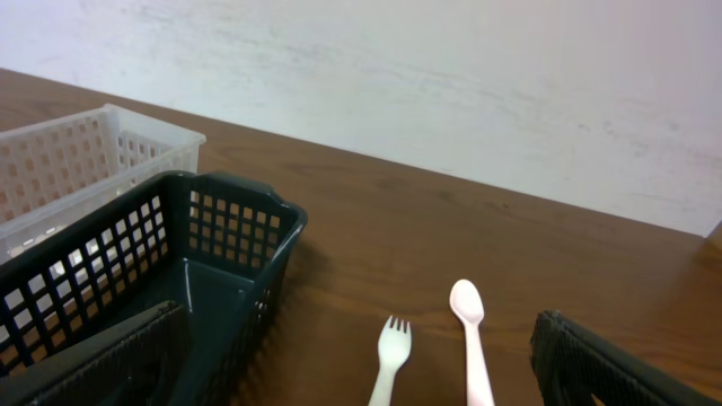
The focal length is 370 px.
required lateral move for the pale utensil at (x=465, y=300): right
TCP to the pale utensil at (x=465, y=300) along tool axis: 0.209 m
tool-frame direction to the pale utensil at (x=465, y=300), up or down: down
